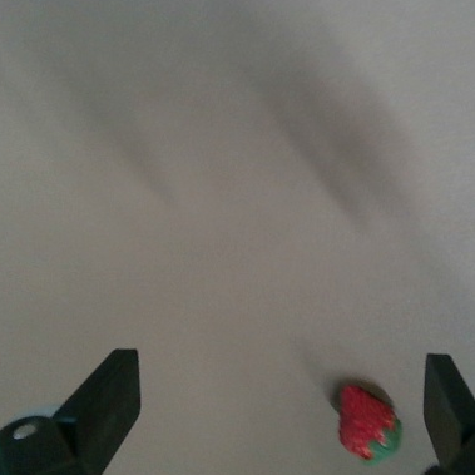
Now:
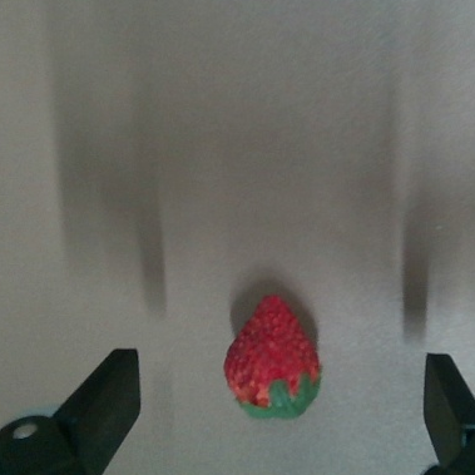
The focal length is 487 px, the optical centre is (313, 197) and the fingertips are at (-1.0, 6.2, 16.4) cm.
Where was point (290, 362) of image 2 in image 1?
[371, 426]
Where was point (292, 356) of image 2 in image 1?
[371, 422]
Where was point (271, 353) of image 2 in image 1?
[358, 426]
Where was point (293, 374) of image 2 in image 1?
[377, 432]
